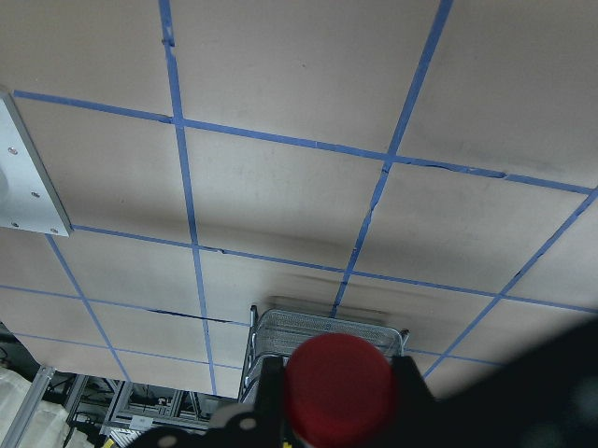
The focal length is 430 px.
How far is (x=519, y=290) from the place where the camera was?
657 millimetres

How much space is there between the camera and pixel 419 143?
0.468 m

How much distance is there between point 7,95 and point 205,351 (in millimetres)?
668

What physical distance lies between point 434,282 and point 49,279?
683 mm

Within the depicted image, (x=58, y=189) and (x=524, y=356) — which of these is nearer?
(x=58, y=189)

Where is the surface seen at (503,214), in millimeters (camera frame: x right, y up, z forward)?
(249, 14, 535)

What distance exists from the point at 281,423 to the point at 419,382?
1.81 inches

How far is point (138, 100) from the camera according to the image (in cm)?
46.6

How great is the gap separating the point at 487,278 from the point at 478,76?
34.4cm

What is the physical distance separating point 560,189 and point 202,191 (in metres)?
0.431

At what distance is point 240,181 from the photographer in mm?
544

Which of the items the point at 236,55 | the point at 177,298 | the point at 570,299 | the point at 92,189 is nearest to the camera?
the point at 236,55

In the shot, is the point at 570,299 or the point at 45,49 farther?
the point at 570,299

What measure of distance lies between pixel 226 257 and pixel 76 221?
9.05 inches

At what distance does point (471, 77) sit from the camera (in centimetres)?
40.2

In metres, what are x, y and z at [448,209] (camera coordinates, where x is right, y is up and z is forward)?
(0.182, 0.020, 0.540)

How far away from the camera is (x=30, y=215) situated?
633 mm

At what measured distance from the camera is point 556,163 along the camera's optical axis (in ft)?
1.533

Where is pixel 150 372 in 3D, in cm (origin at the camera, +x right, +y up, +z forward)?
(-39.4, -38.5, 113.2)

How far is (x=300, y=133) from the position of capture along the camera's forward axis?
0.476 m

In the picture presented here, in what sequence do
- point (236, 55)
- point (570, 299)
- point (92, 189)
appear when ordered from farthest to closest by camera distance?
point (570, 299)
point (92, 189)
point (236, 55)

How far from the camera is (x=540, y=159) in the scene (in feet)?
1.527
